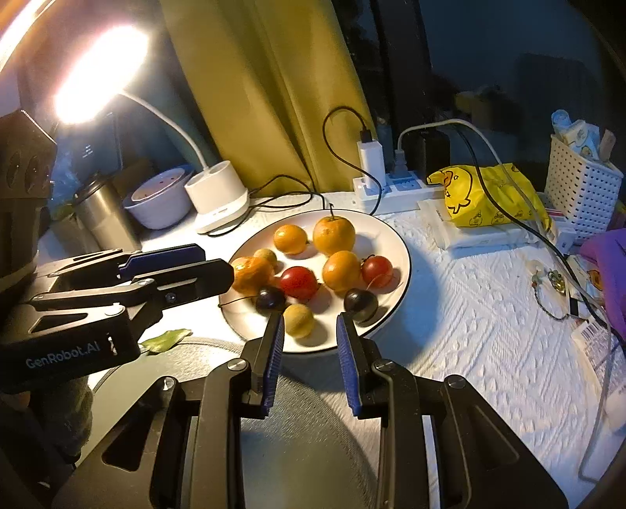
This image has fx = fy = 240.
Could you check which is nearer to the camera, the surface at 482,231 or the surface at 434,150?
the surface at 482,231
Quick one: depth of the surface at 354,330 (millimetres)?
103 millimetres
Determine whether the surface at 423,155 is positioned farther from the camera than the surface at 204,182. Write 1 for yes and 0 for no.
0
How much is the distance from the surface at 482,231 to the surface at 204,182 (millimetres)?
394 millimetres
The surface at 303,291 is how far from the camera (millimetres)?
203 millimetres
From the camera, how far is the surface at 177,273 (millimetres)?
104 millimetres
